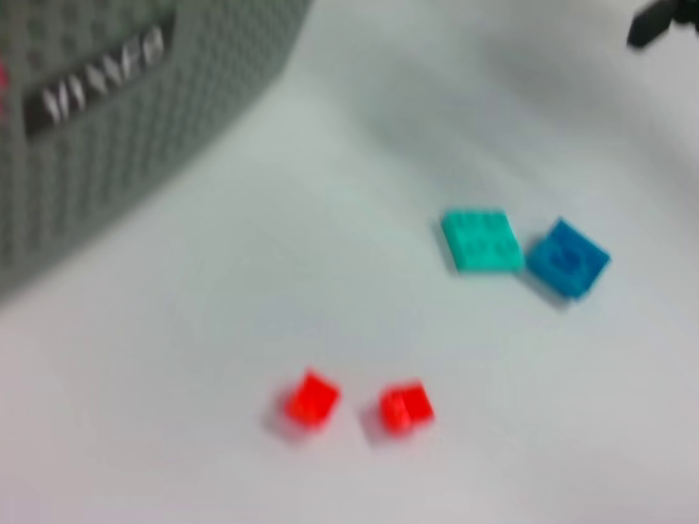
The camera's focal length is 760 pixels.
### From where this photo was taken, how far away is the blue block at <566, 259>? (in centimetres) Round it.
37 cm

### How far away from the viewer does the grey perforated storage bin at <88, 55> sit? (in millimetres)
206 mm

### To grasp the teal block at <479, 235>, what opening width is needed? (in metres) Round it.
0.03 m

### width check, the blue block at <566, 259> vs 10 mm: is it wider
yep

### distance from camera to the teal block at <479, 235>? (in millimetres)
357 mm

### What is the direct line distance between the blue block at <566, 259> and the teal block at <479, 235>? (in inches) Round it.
2 in

